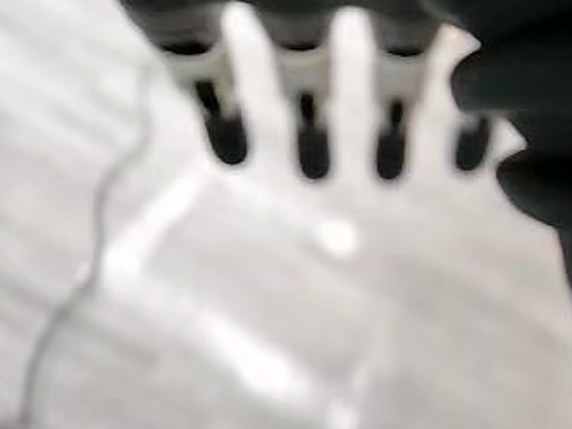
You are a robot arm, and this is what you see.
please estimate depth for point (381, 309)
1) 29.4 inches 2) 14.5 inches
1)
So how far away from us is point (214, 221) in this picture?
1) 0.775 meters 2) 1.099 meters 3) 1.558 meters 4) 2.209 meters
1)
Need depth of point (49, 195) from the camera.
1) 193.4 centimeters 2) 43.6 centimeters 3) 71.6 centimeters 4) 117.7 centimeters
3)
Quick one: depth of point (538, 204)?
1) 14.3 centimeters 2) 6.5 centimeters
2)
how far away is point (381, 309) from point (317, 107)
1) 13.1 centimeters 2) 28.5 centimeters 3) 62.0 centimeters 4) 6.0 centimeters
3)
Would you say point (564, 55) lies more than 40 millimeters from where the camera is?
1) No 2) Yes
2)
